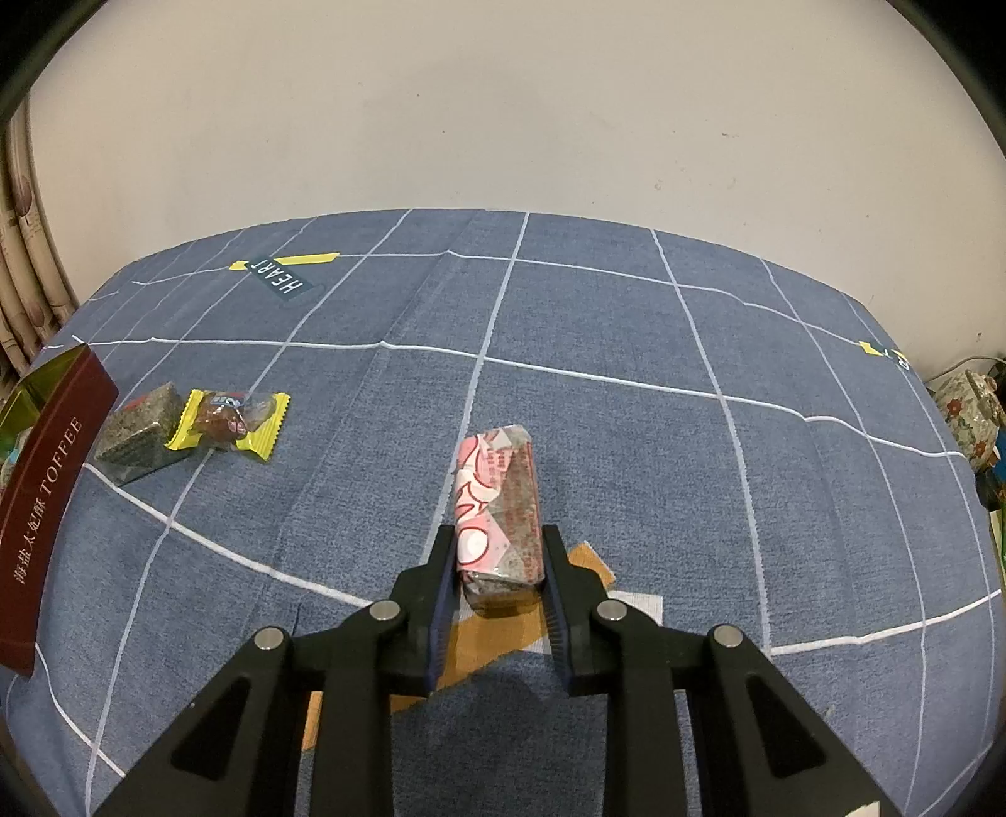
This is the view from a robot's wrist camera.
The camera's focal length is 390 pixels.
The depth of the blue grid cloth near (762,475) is 143 millimeters.
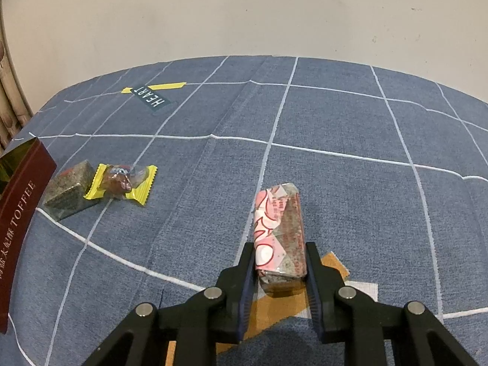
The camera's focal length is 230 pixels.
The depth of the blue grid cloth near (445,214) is 140 millimeters.
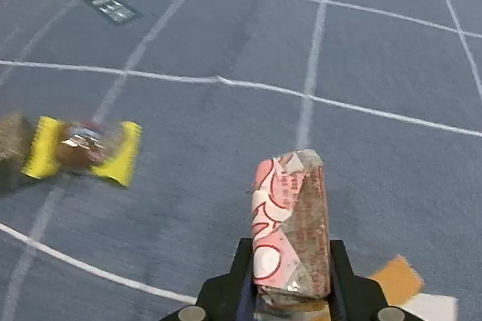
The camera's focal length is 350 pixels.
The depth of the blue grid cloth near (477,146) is 190 millimeters.
